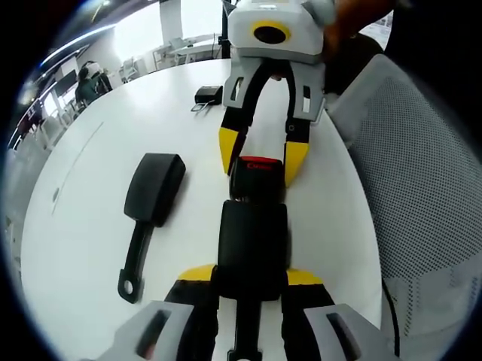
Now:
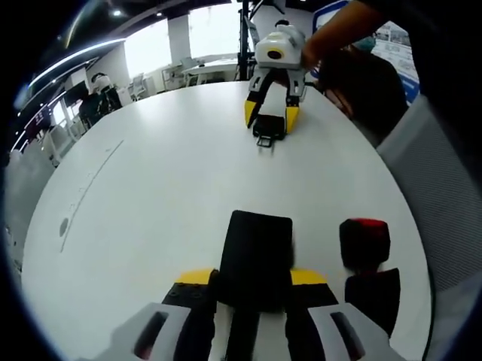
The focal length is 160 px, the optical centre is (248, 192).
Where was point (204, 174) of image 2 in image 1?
[151, 134]
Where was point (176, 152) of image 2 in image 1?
[138, 121]
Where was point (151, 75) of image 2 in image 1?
[141, 57]
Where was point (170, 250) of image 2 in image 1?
[116, 186]
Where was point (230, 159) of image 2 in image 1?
[173, 120]
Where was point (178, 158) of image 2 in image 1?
[138, 125]
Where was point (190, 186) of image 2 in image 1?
[139, 143]
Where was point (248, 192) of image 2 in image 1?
[176, 142]
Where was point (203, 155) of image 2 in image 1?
[155, 120]
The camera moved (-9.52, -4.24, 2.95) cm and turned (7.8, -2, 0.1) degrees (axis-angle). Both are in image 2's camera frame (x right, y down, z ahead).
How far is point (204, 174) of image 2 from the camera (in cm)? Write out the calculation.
In image 1: (151, 134)
Lens distortion: too large to triangulate
Depth ≈ 20.2 cm
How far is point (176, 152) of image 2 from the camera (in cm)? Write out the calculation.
In image 1: (138, 121)
Lens distortion: too large to triangulate
Depth ≈ 23.8 cm
